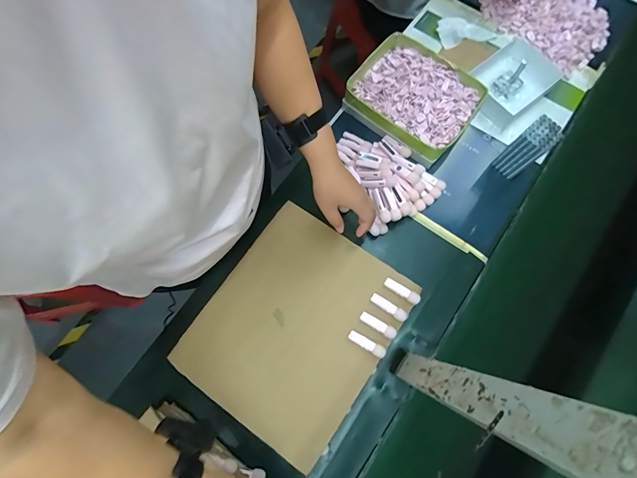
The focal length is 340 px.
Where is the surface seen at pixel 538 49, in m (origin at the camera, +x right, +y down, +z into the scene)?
(0.473, -0.408, 0.728)

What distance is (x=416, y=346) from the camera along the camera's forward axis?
58.7cm

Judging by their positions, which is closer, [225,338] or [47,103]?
[47,103]

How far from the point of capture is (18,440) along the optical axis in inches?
10.78

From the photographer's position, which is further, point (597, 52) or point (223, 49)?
point (597, 52)

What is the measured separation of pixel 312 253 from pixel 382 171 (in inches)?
8.08

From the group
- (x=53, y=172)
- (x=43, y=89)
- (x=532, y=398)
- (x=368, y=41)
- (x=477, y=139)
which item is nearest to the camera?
(x=43, y=89)

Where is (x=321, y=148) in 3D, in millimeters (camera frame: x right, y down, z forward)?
(5, -128, 478)

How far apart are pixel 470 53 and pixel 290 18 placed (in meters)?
0.522

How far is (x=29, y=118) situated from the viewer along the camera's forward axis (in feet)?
0.593

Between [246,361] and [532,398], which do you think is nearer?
[532,398]

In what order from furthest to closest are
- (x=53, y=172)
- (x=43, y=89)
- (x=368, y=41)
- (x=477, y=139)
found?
(x=368, y=41)
(x=477, y=139)
(x=53, y=172)
(x=43, y=89)

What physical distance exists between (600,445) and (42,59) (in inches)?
13.74

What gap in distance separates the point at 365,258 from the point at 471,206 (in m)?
0.252

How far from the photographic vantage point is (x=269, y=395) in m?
0.547

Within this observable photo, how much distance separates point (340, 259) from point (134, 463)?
0.395m

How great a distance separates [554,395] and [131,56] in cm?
34.5

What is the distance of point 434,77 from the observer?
26.02 inches

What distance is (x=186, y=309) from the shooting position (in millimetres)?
590

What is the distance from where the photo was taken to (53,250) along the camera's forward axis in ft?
0.728

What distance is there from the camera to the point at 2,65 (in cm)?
16.3

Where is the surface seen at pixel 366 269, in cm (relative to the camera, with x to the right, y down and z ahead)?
(8.5, 5.4, 60.1)

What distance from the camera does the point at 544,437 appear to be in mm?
209
